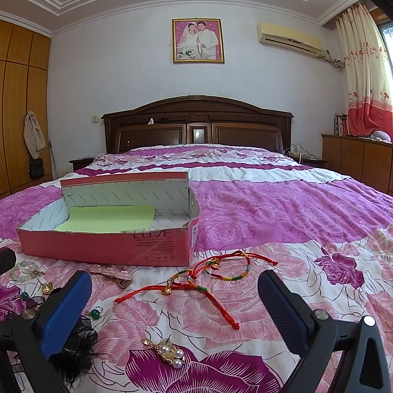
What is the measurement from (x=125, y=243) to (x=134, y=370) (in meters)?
0.144

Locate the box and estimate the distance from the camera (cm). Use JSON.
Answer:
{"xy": [108, 246], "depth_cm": 21.6}

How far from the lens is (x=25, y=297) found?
144 millimetres

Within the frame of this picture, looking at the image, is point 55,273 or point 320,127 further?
point 320,127

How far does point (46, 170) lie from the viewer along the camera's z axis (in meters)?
1.996

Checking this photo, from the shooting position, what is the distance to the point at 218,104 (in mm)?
1951

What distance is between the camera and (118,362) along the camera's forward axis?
0.099 m

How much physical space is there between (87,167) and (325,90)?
2.643m

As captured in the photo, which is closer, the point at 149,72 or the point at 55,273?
the point at 55,273

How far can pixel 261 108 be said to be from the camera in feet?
6.469

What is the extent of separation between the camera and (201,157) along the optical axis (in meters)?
1.288

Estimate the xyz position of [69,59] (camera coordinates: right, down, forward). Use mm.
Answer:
(-1508, -1809, 1737)

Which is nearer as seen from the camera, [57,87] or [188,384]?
[188,384]

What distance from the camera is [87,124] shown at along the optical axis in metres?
2.013

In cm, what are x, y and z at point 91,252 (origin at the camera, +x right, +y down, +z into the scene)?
(-12.9, 6.7, 21.9)

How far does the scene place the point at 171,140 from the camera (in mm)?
1966

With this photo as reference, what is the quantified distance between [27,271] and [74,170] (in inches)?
78.61

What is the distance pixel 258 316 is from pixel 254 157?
140.1 cm
